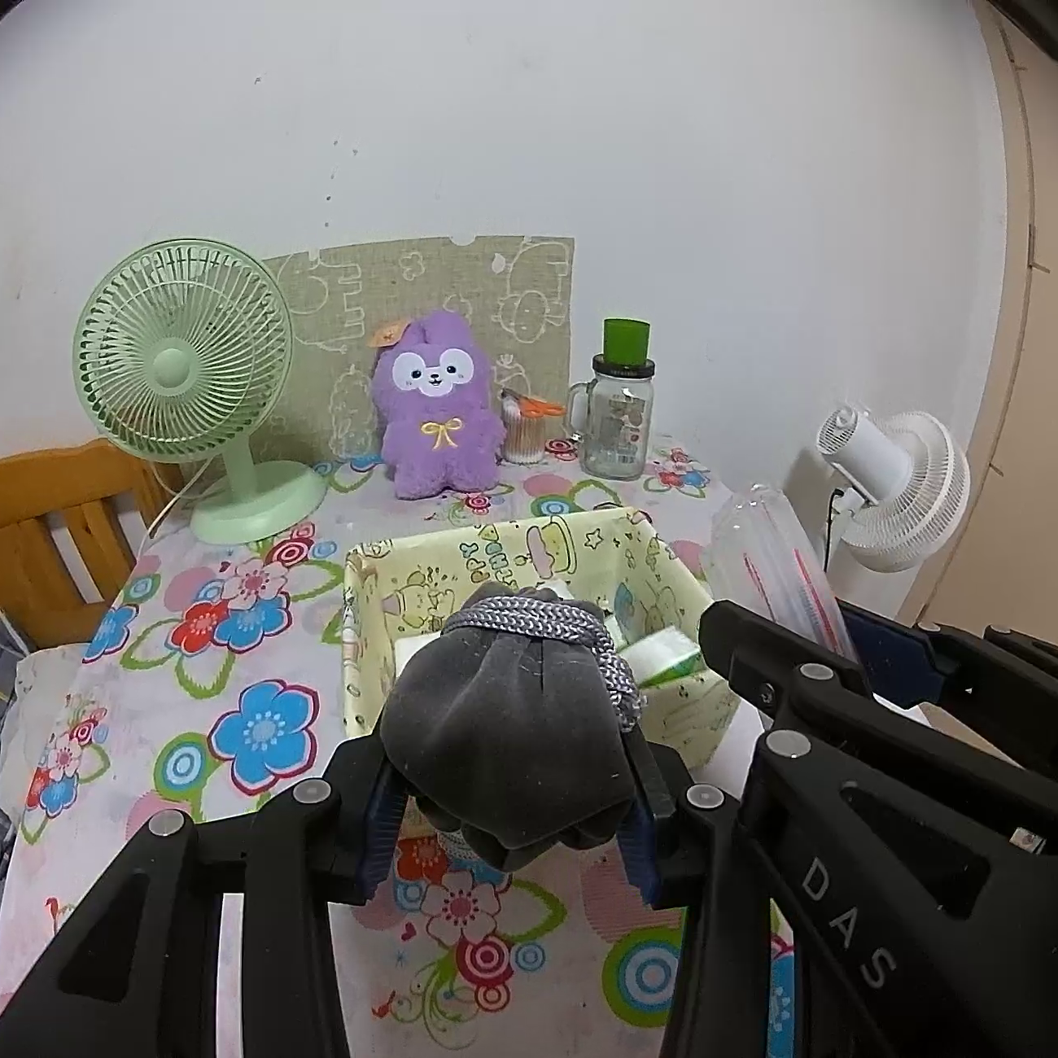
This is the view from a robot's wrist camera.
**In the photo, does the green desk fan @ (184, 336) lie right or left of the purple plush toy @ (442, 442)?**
left

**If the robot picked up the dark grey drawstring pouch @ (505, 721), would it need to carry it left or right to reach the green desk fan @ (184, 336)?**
left

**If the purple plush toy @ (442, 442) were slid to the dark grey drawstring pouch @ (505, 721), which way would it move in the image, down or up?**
down

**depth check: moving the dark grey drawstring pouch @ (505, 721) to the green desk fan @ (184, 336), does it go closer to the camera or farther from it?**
farther

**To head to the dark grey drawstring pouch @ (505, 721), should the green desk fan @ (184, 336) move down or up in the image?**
down

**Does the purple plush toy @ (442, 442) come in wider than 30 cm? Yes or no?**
no

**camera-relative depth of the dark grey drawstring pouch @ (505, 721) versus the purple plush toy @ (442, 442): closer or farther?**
closer

